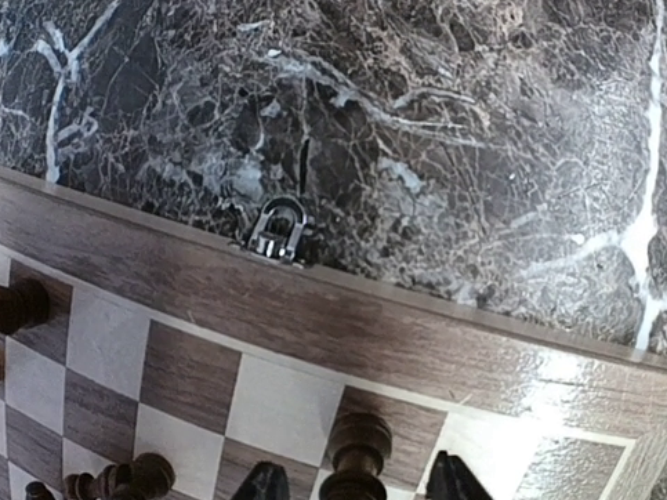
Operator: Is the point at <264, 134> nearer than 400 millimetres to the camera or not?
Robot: yes
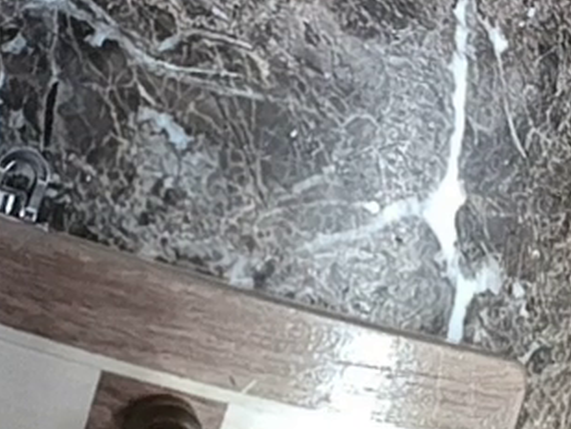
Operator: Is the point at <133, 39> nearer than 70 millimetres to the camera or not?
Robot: no
